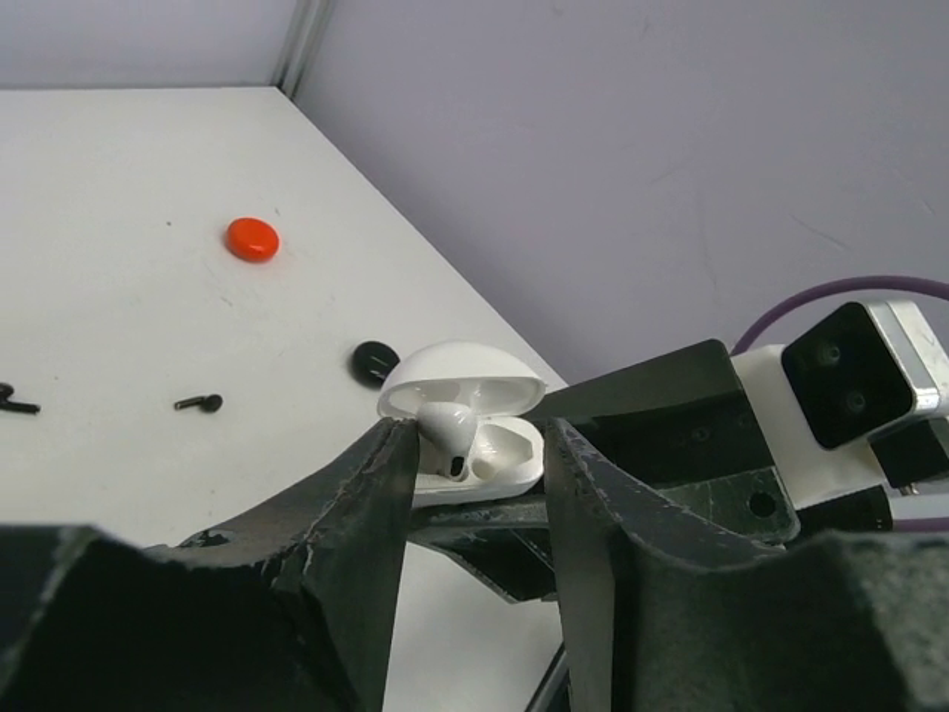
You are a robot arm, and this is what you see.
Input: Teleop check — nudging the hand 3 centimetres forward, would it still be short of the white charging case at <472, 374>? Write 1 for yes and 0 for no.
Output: 0
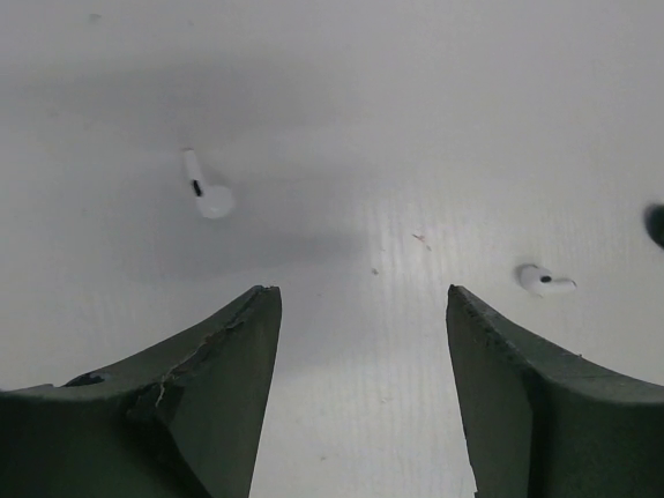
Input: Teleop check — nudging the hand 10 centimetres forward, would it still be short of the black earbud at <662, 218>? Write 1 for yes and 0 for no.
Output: 0
